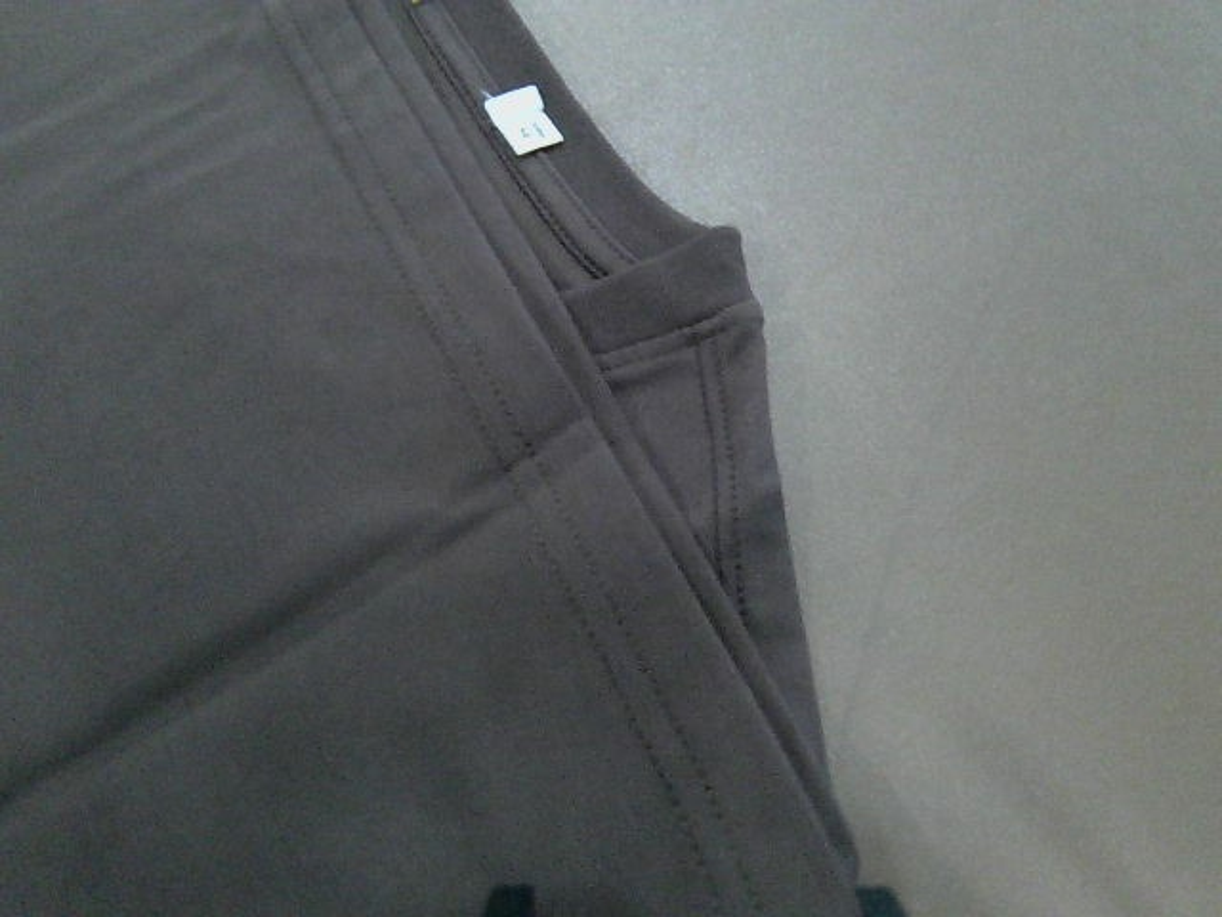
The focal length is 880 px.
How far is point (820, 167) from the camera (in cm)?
20.2
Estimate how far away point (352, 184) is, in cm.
20.9
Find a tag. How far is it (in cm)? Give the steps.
Position in the image: (516, 109)
Edge pixels: (501, 132), (544, 109)
Span in the image = sqrt((544 - 501)^2 + (132 - 109)^2) = 49 px
Real span ≈ 1.2 cm
Depth = focal length * real span / span in the image = 880 * 1.2 / 49 = 21.6 cm
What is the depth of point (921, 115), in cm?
20.5
